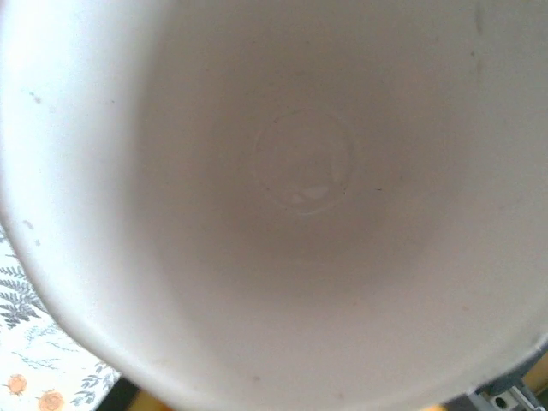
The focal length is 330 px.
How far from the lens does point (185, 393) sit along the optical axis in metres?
0.058

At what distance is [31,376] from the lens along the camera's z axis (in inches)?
13.56

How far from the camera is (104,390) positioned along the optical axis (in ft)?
1.299

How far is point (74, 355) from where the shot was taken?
39.9 cm

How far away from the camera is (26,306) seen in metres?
0.398

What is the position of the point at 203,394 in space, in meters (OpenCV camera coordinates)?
(-0.013, 0.033, 0.057)

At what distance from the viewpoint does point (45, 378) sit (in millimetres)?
355

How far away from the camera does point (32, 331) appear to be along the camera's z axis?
1.248ft

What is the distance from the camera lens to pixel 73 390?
368 mm

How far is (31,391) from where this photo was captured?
334 millimetres
